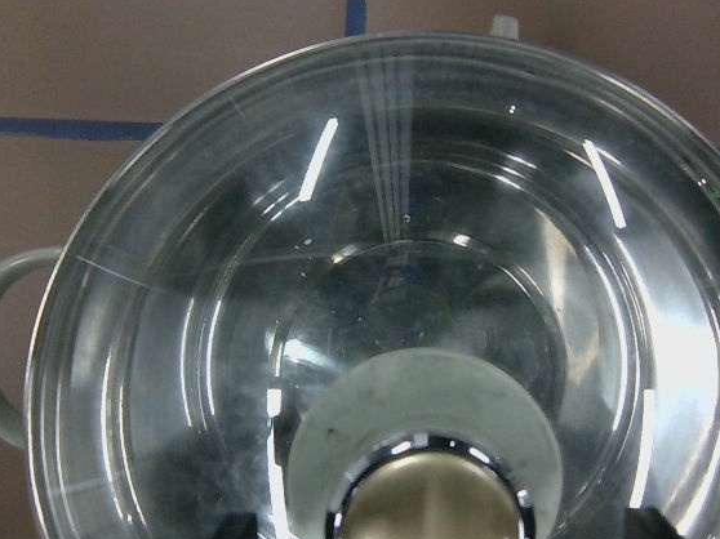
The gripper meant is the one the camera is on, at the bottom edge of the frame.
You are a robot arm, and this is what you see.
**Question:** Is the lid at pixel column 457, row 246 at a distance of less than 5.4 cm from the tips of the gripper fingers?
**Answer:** No.

